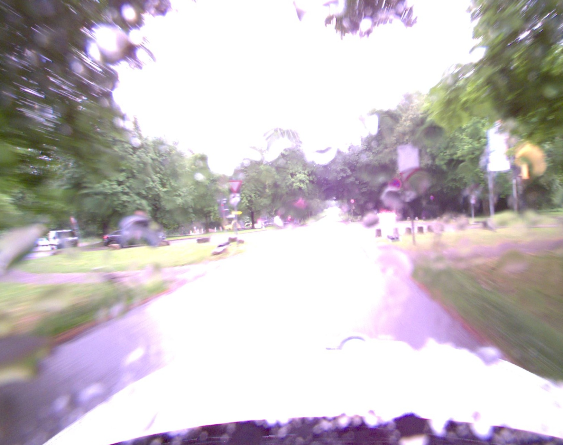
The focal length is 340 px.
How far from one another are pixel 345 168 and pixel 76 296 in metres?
42.8

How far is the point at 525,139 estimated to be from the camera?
12380 millimetres

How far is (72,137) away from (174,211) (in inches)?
1519

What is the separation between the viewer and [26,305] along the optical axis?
9.75m

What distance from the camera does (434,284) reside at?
6.13m

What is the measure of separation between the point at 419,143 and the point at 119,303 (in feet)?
145

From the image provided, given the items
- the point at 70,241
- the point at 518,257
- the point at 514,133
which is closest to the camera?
the point at 518,257

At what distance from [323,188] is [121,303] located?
152 feet

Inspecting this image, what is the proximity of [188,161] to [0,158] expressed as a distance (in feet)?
150

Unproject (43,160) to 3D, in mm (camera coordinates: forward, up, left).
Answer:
(8206, 1364, 5104)

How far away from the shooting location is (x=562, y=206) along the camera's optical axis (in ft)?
129

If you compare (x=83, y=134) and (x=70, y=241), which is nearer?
(x=83, y=134)

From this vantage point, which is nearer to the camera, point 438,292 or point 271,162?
point 438,292

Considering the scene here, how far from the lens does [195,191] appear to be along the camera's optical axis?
49126mm

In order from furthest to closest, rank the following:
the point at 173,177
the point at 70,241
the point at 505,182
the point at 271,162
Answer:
1. the point at 271,162
2. the point at 173,177
3. the point at 70,241
4. the point at 505,182

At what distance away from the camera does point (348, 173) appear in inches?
1913

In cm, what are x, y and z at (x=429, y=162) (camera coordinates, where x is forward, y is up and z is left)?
(4155, 788, -1962)

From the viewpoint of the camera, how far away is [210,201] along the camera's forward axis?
4919 cm

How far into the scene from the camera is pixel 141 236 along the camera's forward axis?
3134 centimetres

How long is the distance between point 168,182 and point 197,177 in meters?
3.91

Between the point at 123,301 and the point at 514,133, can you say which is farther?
the point at 514,133

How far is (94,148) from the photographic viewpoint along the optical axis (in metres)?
6.84

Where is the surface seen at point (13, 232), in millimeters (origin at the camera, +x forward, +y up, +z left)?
(7932, -189, 5455)
